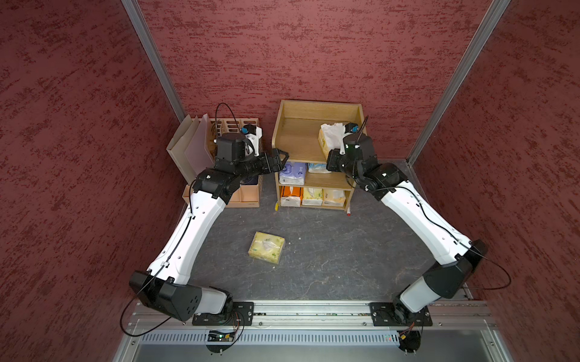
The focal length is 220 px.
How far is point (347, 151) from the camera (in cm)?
54.3
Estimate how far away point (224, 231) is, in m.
0.954
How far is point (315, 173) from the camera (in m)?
0.939
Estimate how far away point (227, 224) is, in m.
0.976
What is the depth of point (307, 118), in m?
0.937
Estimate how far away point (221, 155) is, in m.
0.515
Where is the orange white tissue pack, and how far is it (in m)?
(292, 196), 0.969 m
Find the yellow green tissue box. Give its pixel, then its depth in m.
(262, 244), 0.856 m
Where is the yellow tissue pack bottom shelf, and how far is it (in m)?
(312, 196), 0.980 m
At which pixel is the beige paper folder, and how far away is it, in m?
(186, 134), 0.893 m
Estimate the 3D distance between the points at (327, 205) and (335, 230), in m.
0.115
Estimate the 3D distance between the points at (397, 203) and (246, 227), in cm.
68.2
